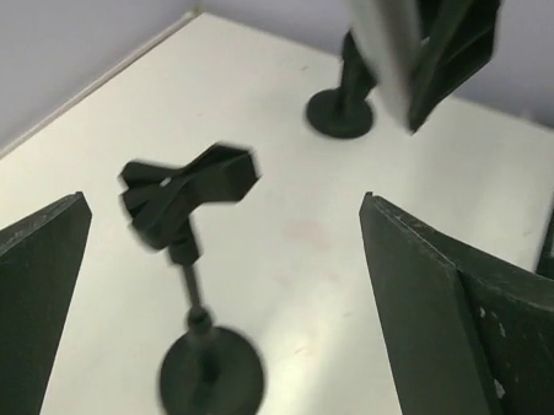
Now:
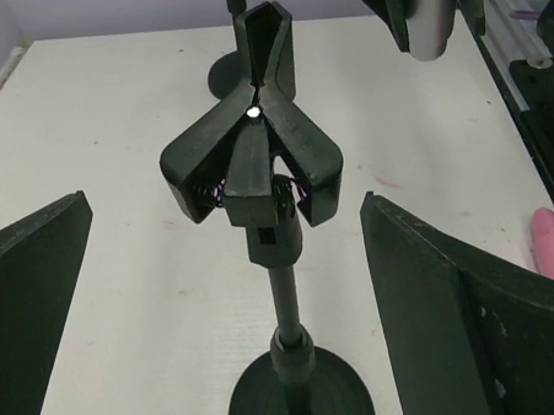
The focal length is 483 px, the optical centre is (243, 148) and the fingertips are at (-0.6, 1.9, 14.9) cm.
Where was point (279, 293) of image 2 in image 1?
[188, 284]
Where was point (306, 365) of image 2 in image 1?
[206, 336]
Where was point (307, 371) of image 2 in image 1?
[207, 340]
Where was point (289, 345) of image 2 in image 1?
[194, 320]
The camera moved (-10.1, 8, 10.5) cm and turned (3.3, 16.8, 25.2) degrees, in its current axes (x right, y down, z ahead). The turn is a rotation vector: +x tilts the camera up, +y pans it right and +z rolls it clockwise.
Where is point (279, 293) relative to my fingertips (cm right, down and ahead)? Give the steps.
In image 1: (188, 284)
Lens distortion: small
With the camera's turn undone = (188, 284) rotated by (-3.3, -16.8, -25.2) degrees = (115, 367)
Disparity in x = 115 - 279 = -164 px
Pixels from centre = 115 - 243 = -128 px
Depth = (focal length · move right - pixels from centre · move ahead) / disparity = (483 · (-10.1) - (-128) · 10.5) / (-164) = (-4878.3 - (-1344)) / (-164) = -3534.3 / (-164) = 21.6 cm
Right of the camera = (x - centre x) · depth / focal length = (279 - 243) · 21.6 / 483 = 1.6 cm
Down from the camera = (y - centre y) · depth / focal length = (293 - 148) · 21.6 / 483 = 6.5 cm
From the fingertips = (right, down, depth) - fingertips = (1.6, 6.5, 21.6) - (-0.6, 1.9, 14.9) = (2.2, 4.6, 6.7) cm
Between the fingers? no
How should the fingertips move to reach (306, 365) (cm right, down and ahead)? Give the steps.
In image 1: (206, 336)
Lens distortion: small
With the camera's turn undone = (206, 336) rotated by (-3.3, -16.8, -25.2) degrees = (157, 406)
Disparity in x = 157 - 306 = -149 px
Pixels from centre = 157 - 243 = -86 px
Depth = (focal length · move right - pixels from centre · move ahead) / disparity = (483 · (-10.1) - (-86) · 10.5) / (-149) = (-4878.3 - (-903)) / (-149) = -3975.3 / (-149) = 26.7 cm
Right of the camera = (x - centre x) · depth / focal length = (306 - 243) · 26.7 / 483 = 3.5 cm
Down from the camera = (y - centre y) · depth / focal length = (365 - 148) · 26.7 / 483 = 12.0 cm
From the fingertips = (right, down, depth) - fingertips = (3.5, 12.0, 26.7) - (-0.6, 1.9, 14.9) = (4.1, 10.1, 11.8) cm
Between the fingers? no
